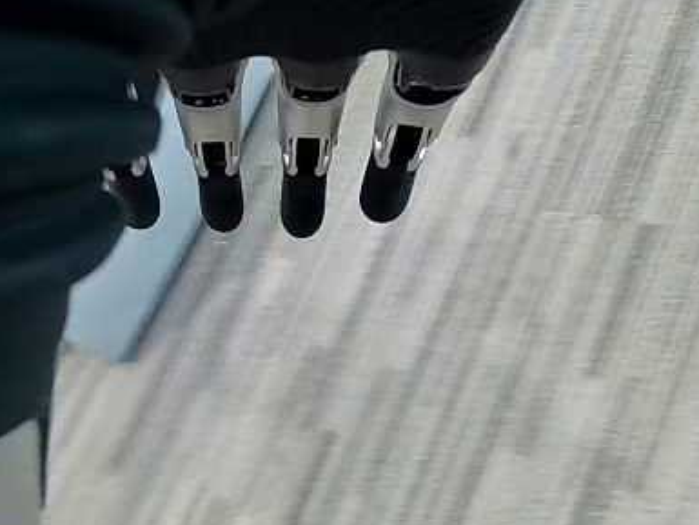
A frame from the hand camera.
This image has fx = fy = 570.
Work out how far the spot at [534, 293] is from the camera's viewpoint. Around 66.1 centimetres.
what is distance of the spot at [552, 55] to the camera Roughly 78.2 centimetres.
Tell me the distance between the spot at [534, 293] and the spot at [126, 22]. Close to 64.5 centimetres.
